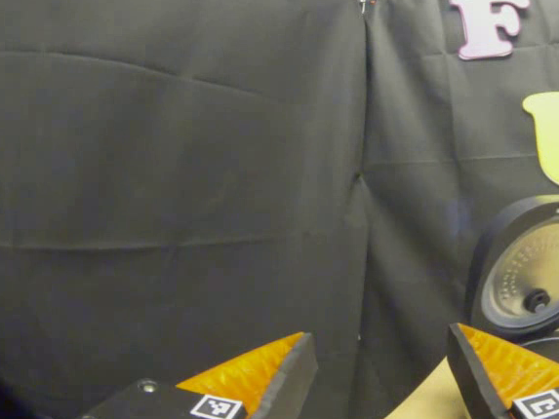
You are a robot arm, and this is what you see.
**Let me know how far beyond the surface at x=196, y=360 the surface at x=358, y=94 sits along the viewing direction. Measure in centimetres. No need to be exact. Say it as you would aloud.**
thirty-six centimetres

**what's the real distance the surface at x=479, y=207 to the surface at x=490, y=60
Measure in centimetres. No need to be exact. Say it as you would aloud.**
fifty-four centimetres

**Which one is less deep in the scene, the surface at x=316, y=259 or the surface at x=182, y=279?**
the surface at x=182, y=279

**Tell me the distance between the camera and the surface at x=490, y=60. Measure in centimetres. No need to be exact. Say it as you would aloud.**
sixty-nine centimetres

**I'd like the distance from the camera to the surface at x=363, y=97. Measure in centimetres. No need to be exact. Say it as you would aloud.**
ninety-nine centimetres

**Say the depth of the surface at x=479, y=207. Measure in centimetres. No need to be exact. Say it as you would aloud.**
seventy-three centimetres

